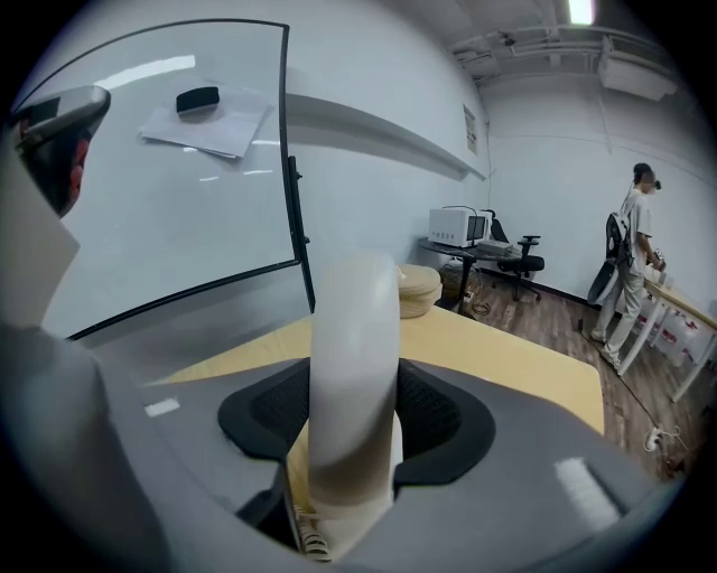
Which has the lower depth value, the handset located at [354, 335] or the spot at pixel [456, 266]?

The handset located at [354, 335]

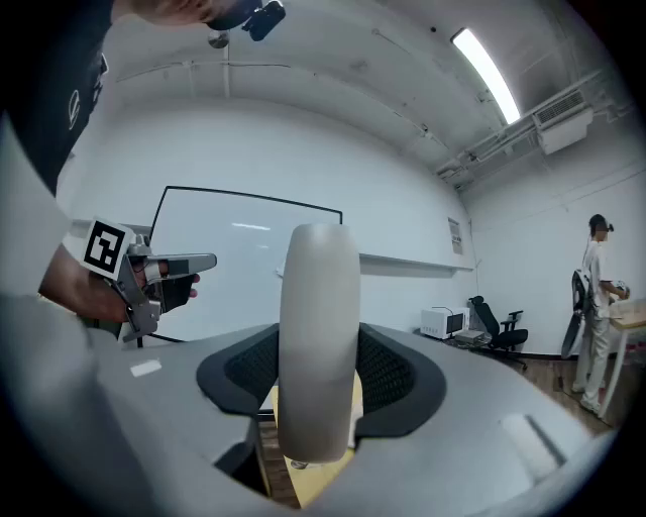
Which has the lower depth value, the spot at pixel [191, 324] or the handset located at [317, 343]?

The handset located at [317, 343]

